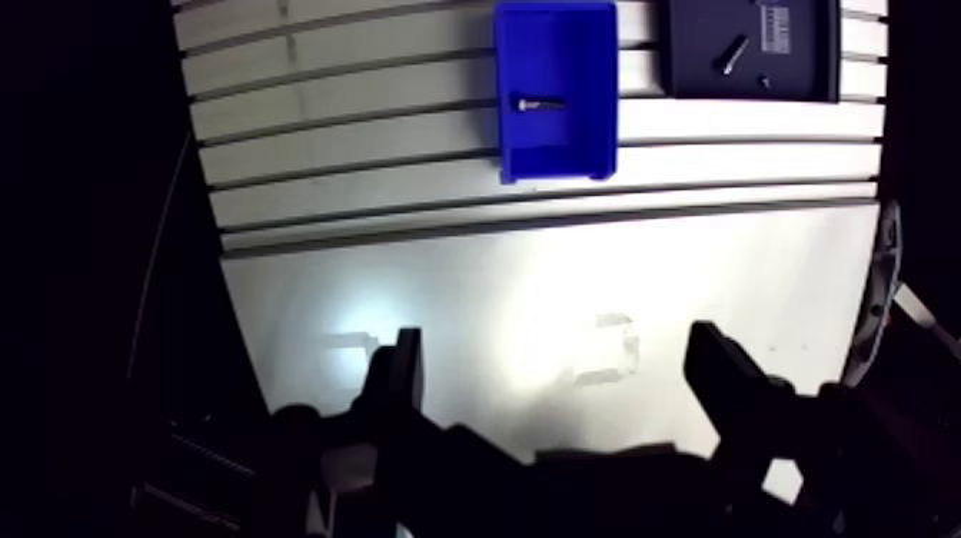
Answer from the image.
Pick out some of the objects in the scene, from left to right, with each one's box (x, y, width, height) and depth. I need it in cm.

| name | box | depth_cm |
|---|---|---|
| blue plastic bin | [495, 3, 123, 180] | 49.1 |
| metal bolt | [516, 99, 49, 13] | 49.8 |
| black plastic tray | [659, 0, 182, 102] | 46.9 |
| metal bolt | [715, 34, 34, 42] | 47.3 |

